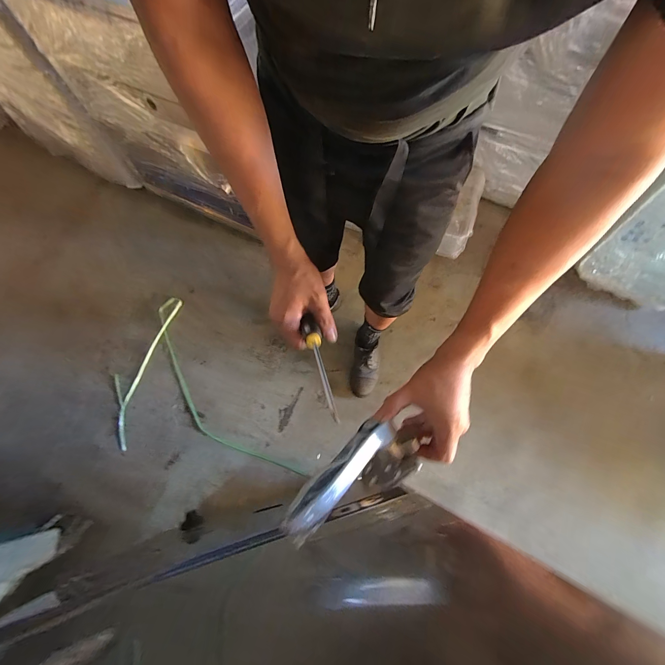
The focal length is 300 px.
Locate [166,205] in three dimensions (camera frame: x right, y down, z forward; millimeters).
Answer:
(-838, -638, 1497)

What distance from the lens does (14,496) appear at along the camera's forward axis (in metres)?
0.982

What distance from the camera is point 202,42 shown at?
0.284 metres

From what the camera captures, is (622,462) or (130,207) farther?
(130,207)

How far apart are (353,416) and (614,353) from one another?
112.8cm

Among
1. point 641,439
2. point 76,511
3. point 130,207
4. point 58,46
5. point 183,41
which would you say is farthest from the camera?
point 130,207

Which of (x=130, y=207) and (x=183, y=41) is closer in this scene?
(x=183, y=41)

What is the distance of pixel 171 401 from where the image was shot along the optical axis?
115.7 cm

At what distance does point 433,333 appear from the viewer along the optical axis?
48.84 inches

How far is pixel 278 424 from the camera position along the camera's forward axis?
1135mm

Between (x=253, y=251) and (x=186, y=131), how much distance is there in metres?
0.533

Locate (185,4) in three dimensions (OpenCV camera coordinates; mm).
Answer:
(-129, -288, 261)

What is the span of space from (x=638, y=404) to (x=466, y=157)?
1.344 metres

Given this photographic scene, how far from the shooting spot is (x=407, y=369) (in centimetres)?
120.2

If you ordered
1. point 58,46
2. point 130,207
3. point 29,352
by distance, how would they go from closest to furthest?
point 58,46, point 29,352, point 130,207

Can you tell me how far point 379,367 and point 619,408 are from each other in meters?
0.954

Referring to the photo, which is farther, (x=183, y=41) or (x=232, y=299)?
(x=232, y=299)

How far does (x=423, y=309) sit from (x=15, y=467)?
162.5cm

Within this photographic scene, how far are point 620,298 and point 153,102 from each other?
1.872m

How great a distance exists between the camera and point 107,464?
3.561ft

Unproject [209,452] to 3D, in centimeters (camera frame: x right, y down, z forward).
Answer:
(-45.9, 45.0, 111.2)

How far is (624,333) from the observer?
1259mm

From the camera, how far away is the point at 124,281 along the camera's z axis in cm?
130.3
